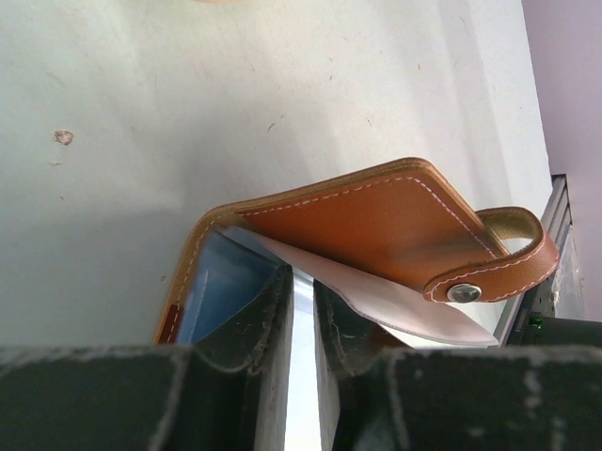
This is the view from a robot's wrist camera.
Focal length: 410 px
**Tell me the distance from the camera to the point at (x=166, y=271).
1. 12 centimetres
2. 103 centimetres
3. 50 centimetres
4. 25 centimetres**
1.

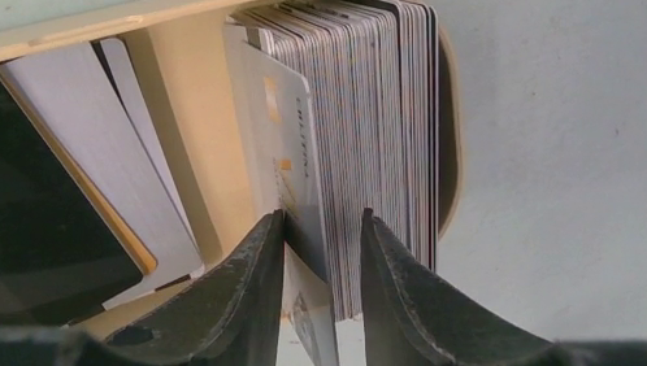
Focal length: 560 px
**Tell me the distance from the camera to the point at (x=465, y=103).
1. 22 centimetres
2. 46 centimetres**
1.

